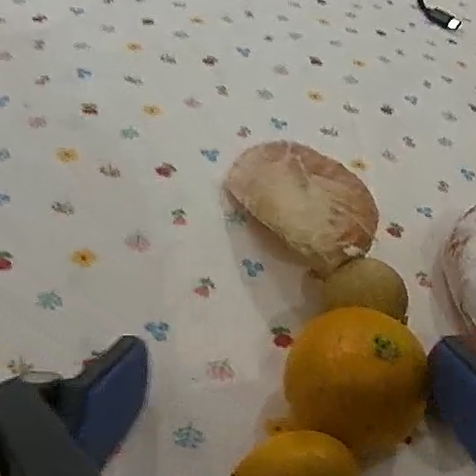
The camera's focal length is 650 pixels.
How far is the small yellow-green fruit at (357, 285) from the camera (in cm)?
19.4
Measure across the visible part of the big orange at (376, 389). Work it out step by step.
Real span ≈ 3.7 cm
Opposite edges: (288, 354), (424, 408)
Apparent span = √((424 − 288)² + (408 − 354)²) = 146 px
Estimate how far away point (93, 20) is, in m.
0.301
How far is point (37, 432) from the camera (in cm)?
8.0
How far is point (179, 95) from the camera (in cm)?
27.0
